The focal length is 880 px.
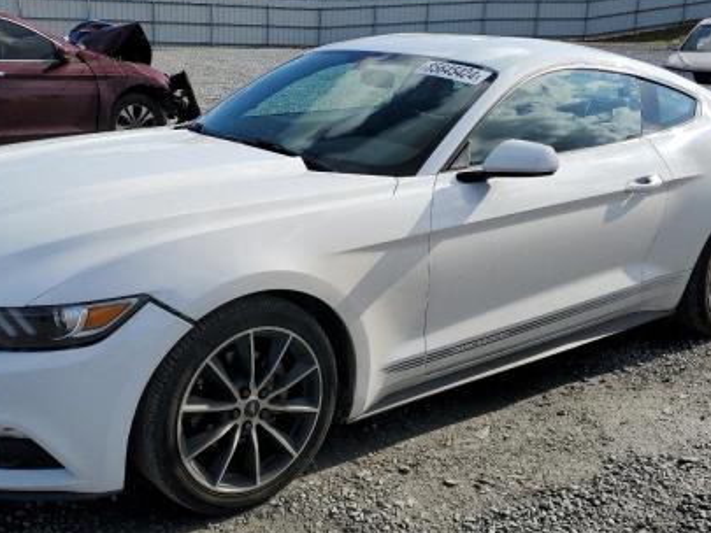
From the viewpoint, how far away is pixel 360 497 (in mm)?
3158

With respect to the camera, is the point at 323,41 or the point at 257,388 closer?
the point at 257,388

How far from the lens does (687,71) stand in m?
12.8

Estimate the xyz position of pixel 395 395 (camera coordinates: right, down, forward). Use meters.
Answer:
(0.15, 0.49, 3.37)

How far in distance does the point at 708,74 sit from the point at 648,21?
24.5 metres

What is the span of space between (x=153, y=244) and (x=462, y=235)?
47.7 inches

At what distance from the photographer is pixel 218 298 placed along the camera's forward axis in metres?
2.71

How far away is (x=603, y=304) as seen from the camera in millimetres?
4000

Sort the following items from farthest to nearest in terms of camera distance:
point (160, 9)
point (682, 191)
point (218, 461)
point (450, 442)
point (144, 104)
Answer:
point (160, 9), point (144, 104), point (682, 191), point (450, 442), point (218, 461)

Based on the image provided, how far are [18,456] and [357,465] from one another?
4.30ft

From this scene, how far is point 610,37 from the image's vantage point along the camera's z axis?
3429 centimetres

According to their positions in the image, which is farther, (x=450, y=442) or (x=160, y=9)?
(x=160, y=9)

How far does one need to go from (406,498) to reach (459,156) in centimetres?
132

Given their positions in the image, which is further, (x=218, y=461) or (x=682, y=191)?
(x=682, y=191)

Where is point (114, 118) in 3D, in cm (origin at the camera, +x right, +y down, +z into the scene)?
(-247, -152, 896)

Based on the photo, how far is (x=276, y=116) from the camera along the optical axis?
3999 mm

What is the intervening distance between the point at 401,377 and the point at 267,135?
4.07 ft

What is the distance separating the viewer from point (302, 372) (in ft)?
9.91

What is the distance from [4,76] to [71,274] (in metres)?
6.33

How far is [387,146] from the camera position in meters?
3.49

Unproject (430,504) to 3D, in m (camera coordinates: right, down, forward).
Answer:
(0.27, 0.85, 3.14)

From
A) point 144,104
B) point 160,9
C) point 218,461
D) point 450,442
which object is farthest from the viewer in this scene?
point 160,9

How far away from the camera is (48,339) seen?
252cm
